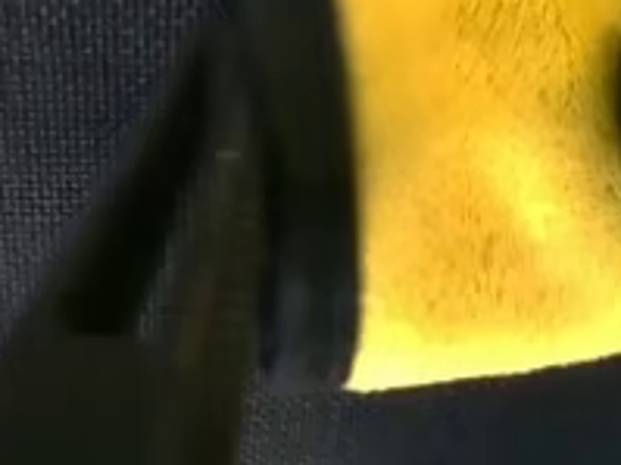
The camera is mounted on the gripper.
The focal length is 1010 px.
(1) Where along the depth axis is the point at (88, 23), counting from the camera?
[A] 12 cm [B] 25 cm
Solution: [A] 12 cm
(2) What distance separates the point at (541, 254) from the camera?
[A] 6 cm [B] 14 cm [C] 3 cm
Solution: [B] 14 cm
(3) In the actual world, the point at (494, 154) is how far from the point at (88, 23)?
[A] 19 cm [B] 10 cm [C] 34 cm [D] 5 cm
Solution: [D] 5 cm
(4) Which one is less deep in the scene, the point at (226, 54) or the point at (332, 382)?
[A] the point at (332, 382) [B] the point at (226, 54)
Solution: [B] the point at (226, 54)
